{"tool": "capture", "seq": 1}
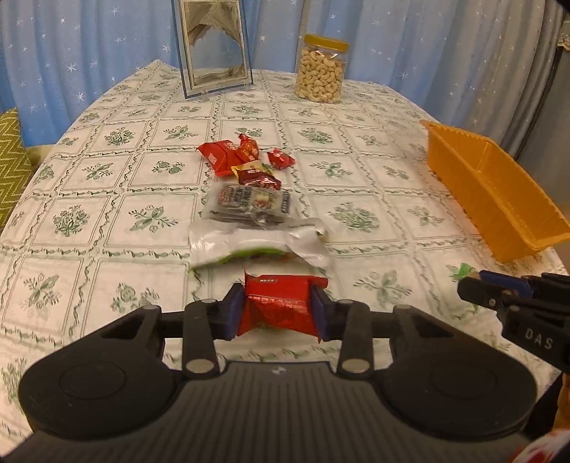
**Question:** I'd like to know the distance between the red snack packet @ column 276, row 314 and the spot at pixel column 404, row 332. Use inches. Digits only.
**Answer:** 2.9

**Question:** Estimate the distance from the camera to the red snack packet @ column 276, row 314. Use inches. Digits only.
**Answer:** 5.2

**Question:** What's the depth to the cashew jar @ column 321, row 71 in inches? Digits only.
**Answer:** 18.2

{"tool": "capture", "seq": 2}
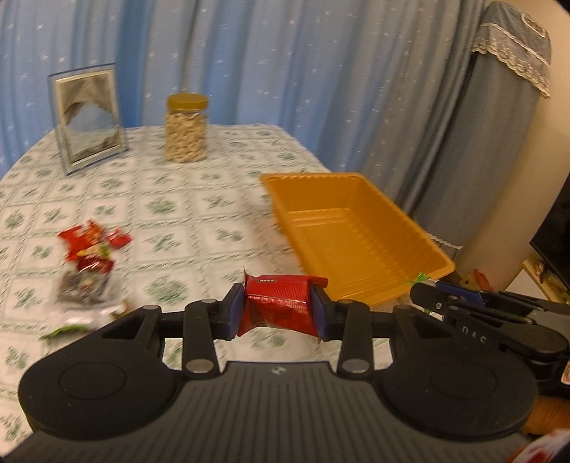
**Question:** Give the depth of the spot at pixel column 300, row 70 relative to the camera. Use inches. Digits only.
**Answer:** 33.9

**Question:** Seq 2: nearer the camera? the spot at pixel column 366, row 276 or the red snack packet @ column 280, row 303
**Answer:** red snack packet @ column 280, row 303

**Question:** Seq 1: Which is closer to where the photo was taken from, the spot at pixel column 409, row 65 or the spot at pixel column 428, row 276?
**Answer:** spot at pixel column 428, row 276

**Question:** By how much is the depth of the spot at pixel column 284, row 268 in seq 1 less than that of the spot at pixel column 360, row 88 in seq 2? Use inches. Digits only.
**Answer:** 26.0

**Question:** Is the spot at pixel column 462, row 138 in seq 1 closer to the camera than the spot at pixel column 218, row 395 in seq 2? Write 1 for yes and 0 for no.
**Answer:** 0

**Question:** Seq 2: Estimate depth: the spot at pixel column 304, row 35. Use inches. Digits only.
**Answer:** 30.3

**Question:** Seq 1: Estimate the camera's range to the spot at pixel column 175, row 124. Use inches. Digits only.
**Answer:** 14.5

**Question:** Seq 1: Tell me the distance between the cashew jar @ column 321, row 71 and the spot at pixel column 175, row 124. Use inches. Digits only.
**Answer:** 11.8

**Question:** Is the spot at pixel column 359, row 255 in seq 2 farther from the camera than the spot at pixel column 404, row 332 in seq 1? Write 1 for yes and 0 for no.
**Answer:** 1

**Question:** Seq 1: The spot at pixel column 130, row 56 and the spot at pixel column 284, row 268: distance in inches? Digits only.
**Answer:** 32.4

